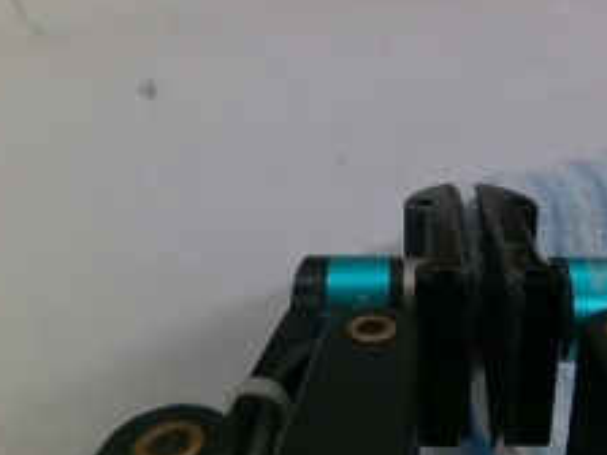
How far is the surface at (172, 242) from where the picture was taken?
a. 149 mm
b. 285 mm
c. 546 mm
a.
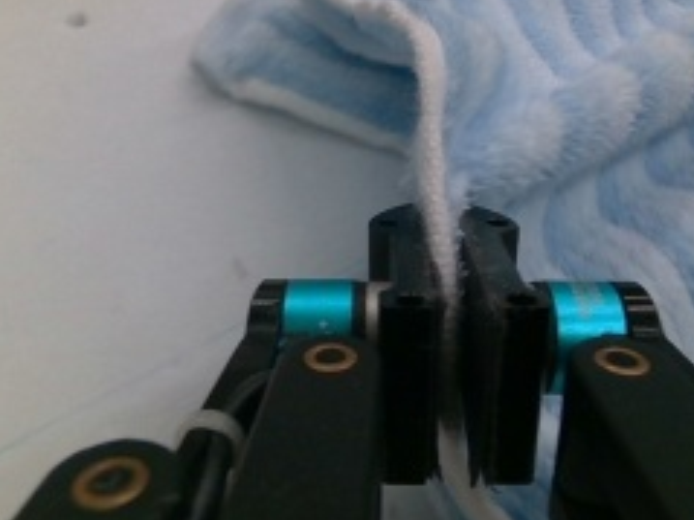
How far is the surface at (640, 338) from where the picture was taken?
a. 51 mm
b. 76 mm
b.
